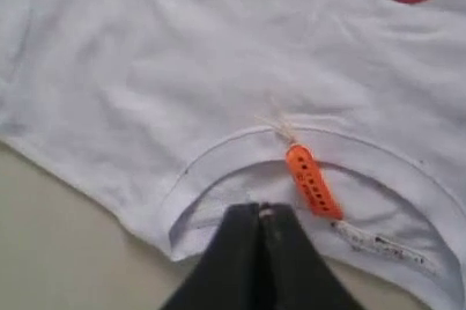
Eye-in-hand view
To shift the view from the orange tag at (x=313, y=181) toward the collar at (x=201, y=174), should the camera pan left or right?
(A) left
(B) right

A

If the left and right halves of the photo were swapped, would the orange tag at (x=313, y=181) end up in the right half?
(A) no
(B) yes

A

